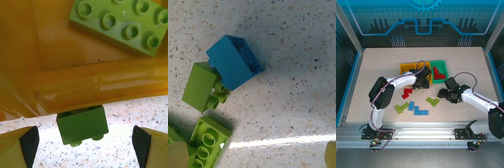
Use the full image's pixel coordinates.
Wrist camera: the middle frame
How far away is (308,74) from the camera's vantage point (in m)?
0.125

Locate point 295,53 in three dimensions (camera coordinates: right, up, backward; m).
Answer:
(0.033, 0.023, -0.125)

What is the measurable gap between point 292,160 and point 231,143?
5.8 cm

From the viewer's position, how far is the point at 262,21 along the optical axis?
0.128 m

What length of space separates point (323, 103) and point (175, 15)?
0.146 meters

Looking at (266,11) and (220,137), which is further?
(220,137)

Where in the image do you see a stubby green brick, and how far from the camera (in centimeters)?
[204,87], 11.7 centimeters

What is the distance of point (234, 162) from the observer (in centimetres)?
15.8

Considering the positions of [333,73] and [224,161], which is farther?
[224,161]

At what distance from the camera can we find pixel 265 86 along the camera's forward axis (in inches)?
5.36

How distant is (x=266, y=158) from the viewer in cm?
14.8

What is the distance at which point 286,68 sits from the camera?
0.423 ft

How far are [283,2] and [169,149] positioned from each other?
4.65 inches

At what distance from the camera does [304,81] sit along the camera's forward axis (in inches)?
4.97

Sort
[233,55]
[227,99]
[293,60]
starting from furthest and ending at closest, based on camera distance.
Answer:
[227,99], [293,60], [233,55]

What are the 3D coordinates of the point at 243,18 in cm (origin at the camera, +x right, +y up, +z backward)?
(-0.7, 5.1, -13.2)

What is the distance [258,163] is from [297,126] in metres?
0.053

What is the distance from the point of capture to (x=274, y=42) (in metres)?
0.128

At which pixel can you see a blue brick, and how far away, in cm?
[235, 61], 10.6 cm
